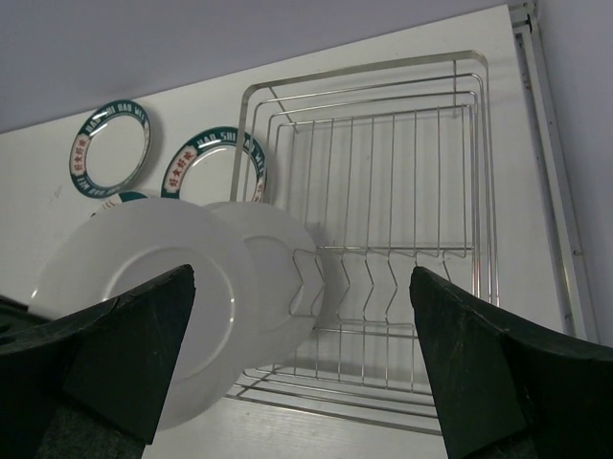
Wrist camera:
Operator: On which side of the rack near 379,145 does the gripper appear in the picture, right or left?
Robot: Left.
Operator: The rack near 379,145 is the destination. Which way should the plate near 137,239 be pushed: left or right?
Robot: Right.
Operator: To end up at the rack near 379,145, does the plate near 137,239 have to move farther from the camera or closer to it?
Robot: Farther.
Operator: On screen, relative to the plate near 137,239, is the rack near 379,145 up or down?
Robot: Up.
